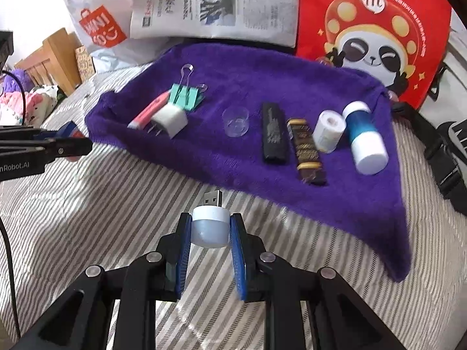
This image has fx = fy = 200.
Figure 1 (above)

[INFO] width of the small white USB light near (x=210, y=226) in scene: 21 millimeters
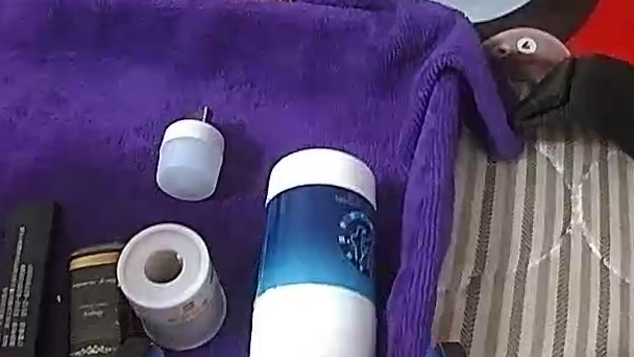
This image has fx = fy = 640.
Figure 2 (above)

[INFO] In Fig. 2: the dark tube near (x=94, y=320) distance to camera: 200 millimeters
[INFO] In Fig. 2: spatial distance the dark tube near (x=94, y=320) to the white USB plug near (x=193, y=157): 66 millimeters
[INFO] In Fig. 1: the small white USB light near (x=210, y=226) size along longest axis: 36 millimeters
